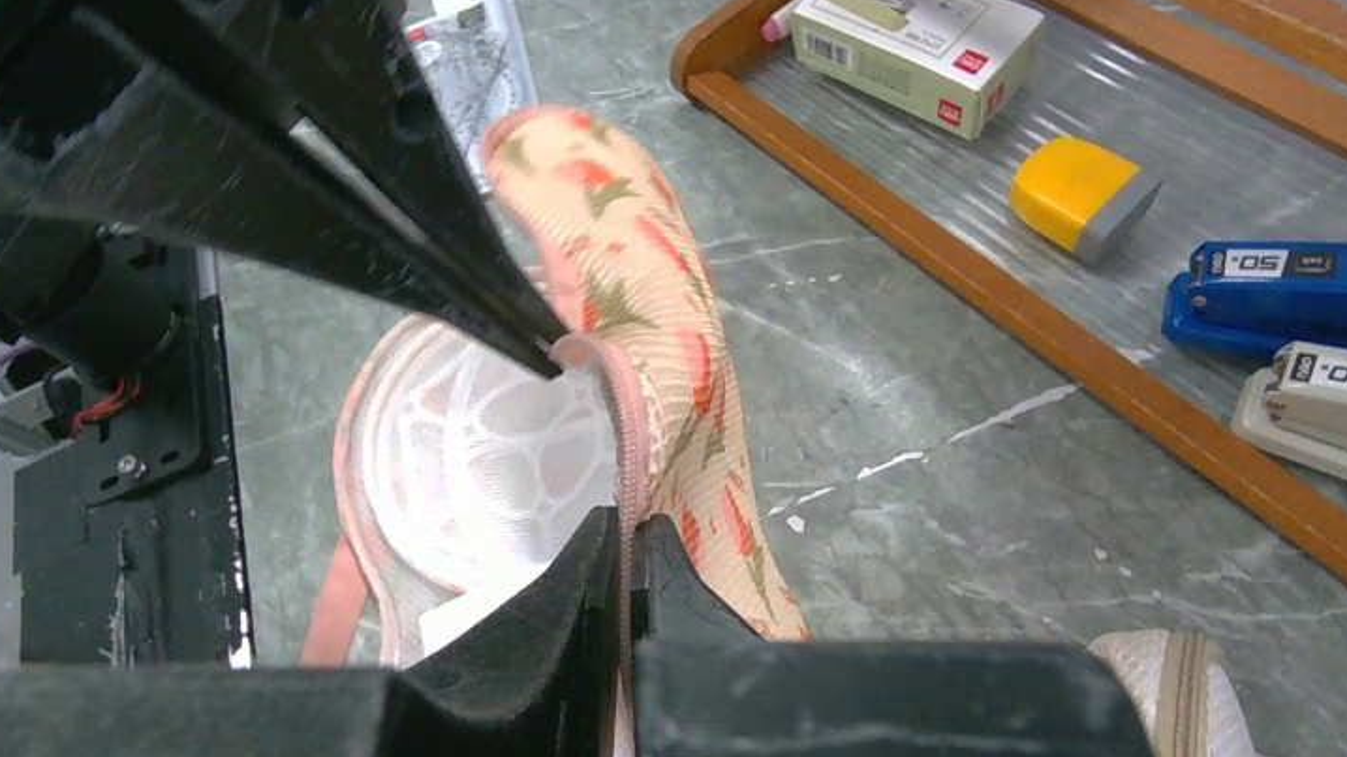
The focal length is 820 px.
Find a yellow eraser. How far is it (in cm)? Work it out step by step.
Position in the image: (1084, 188)
Endpoints: (1025, 160), (1132, 227)
Apparent size = √((1132 − 1025)² + (227 − 160)²) = 126 px
Actual size ≈ 5.5 cm
Depth = focal length × actual size / apparent size = 820 × 5.5 / 126 = 35.8 cm
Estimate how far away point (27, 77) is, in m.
0.092
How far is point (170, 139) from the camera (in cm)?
10.2
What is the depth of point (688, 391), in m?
0.157
